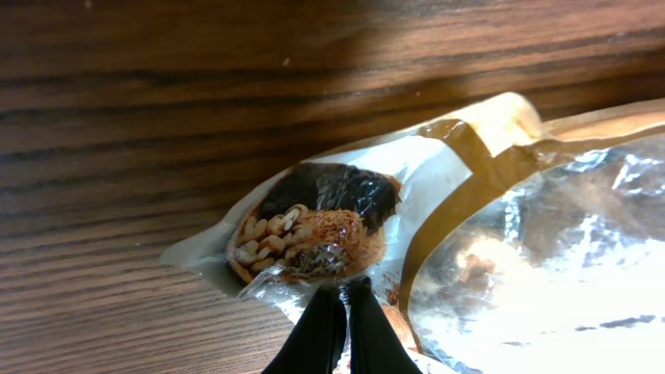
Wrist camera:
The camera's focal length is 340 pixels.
Measure how much further back pixel column 253, row 321 is relative to pixel column 454, row 206. Report lengths in centimetres. Answer in JSON.
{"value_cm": 2.4}
i need the depth for pixel column 590, row 216
Report lengths in centimetres. Answer in JSON.
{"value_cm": 8.3}
How far into the scene is pixel column 539, row 150, counting from the camera, in centimetres? Answer in JSON.
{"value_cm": 6.7}
